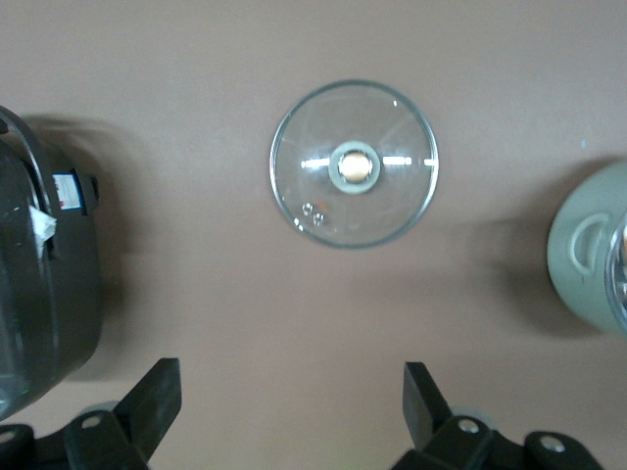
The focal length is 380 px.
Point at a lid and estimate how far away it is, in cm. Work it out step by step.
Position in the image: (354, 156)
Opposite edges: (270, 164), (438, 164)
Span in the image = 438 - 270 = 168 px
Physical span ≈ 24.3 cm
Distance = focal length * physical span / span in the image = 380 * 24.3 / 168 = 55.0 cm
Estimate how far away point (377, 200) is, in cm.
55.8
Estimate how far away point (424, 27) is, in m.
0.520
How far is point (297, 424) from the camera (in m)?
0.618
